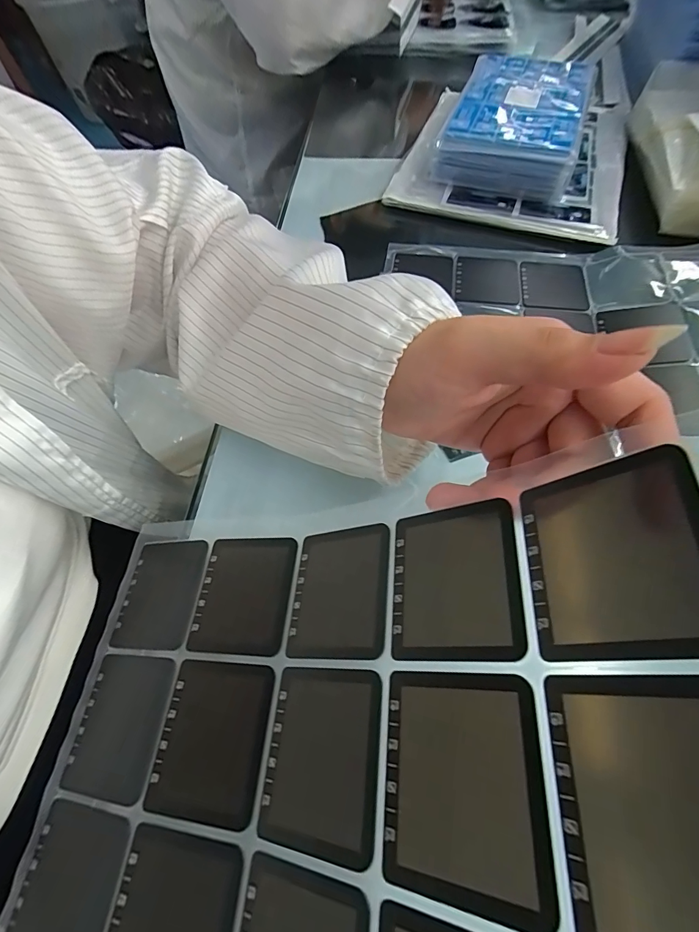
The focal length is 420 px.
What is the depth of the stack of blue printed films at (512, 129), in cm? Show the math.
Opposite edges: (527, 56), (497, 196)
Real size ≈ 13.7 cm
Apparent size = √((527 − 497)² + (196 − 56)²) = 143 px
Distance from the camera = focal length × real size ÷ apparent size = 420 × 13.7 ÷ 143 = 40.2 cm
